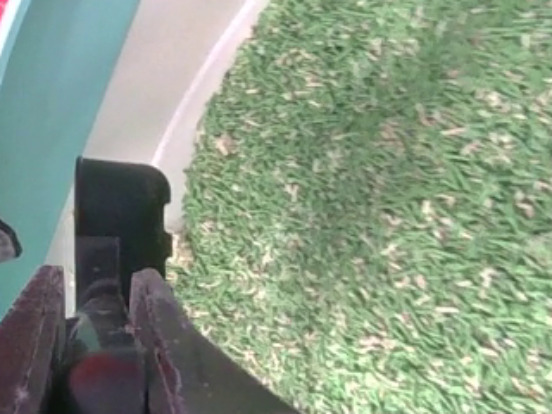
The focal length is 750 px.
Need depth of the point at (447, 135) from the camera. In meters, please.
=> 0.303
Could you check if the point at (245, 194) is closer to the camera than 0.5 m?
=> yes
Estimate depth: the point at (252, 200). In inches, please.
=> 14.9
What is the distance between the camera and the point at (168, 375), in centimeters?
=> 9.5
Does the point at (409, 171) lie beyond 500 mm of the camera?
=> no
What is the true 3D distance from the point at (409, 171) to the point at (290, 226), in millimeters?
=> 70
